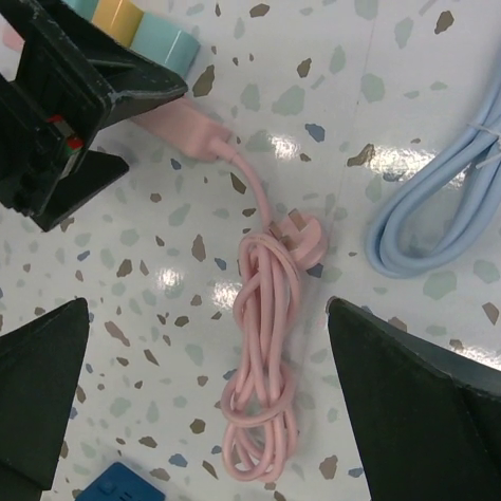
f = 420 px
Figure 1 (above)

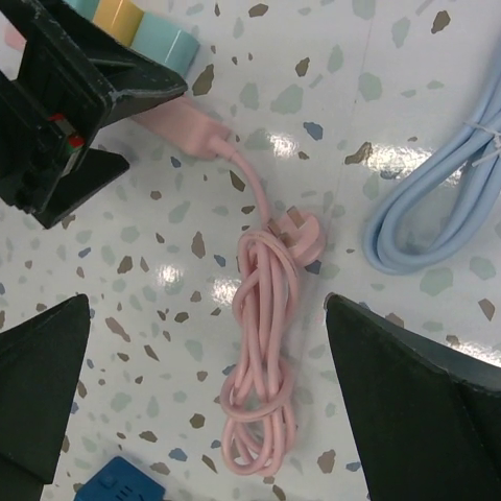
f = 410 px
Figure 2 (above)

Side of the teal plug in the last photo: left.
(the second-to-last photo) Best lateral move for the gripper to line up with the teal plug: left.
